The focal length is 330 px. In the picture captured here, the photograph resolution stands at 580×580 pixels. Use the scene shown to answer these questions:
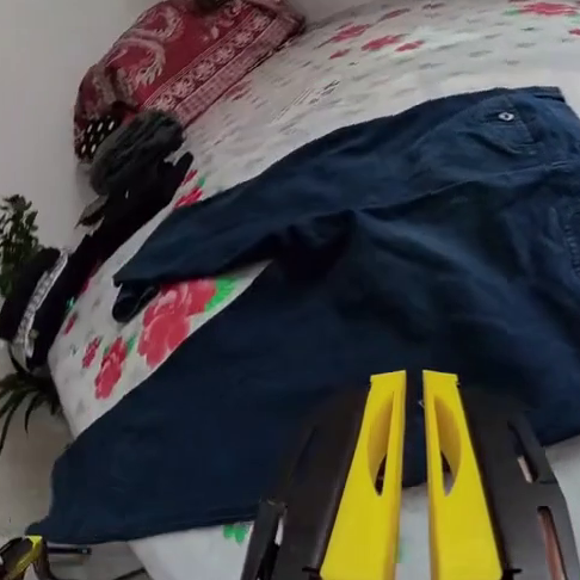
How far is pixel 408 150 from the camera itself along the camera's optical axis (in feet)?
1.862

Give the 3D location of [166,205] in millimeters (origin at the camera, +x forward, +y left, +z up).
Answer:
(1199, 442, 307)

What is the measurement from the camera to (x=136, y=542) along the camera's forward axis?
0.452m

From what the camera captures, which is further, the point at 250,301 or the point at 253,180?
the point at 253,180

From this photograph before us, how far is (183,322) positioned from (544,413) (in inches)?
24.70

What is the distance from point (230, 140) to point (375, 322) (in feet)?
3.534

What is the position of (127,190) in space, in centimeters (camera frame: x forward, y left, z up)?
(133.6, 67.1, 42.4)

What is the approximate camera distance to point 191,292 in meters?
0.714

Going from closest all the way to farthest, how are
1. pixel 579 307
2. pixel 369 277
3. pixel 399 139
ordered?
pixel 579 307
pixel 369 277
pixel 399 139

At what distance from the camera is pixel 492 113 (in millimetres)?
512

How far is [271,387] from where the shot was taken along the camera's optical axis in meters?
0.435

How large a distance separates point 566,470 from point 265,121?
1257mm

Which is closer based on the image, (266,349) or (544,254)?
(544,254)

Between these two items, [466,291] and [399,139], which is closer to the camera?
[466,291]

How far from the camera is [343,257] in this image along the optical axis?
456mm

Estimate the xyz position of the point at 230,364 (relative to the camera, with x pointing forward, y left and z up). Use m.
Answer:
(0.504, 0.091, -0.107)

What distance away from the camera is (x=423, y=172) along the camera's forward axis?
0.510 meters

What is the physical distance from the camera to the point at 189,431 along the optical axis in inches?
19.02

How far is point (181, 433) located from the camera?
0.490m

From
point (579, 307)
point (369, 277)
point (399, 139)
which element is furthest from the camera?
point (399, 139)

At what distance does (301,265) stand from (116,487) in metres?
0.520

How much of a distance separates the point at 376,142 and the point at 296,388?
492mm

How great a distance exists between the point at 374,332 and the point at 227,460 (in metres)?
0.257
